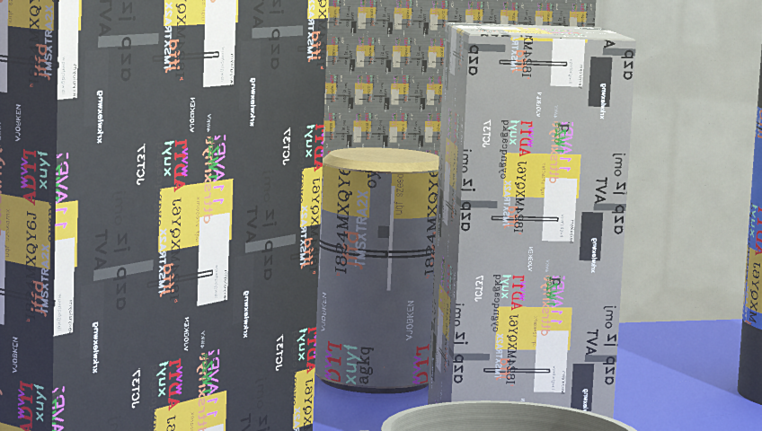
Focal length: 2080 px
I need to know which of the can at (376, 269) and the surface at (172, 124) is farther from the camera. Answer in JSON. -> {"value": "can at (376, 269)"}
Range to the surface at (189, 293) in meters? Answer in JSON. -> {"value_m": 0.91}
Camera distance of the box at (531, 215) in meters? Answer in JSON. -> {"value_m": 0.95}
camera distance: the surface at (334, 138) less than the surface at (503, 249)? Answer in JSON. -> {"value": false}
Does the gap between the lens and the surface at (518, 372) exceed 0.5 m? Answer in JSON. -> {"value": true}
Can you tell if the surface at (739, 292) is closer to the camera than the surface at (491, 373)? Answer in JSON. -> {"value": false}
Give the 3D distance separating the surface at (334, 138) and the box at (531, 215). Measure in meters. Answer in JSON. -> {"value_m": 3.13}
